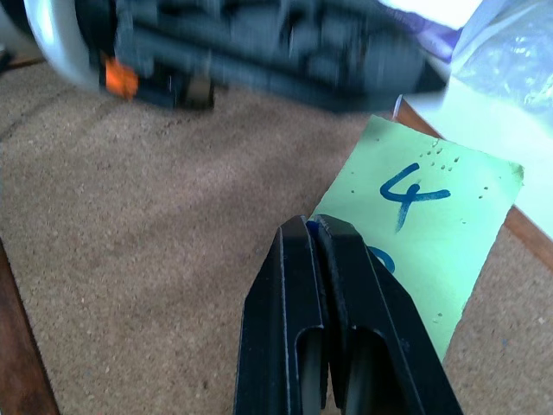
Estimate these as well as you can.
Out of the surface at (212, 295) and the surface at (523, 278), the one further from the camera is the surface at (523, 278).
The surface at (110, 210) lies at roughly 19 centimeters from the camera.
The picture puts the surface at (479, 373) at a depth of 18 centimeters.
The surface at (53, 263) is at a depth of 17 centimeters.
The surface at (479, 373) and the surface at (523, 278) are 7 centimeters apart.
Taking depth into account, the surface at (53, 263) and the surface at (212, 295) are 8 centimeters apart.
Relative to the camera, the surface at (130, 320) sits at a depth of 16 centimeters.
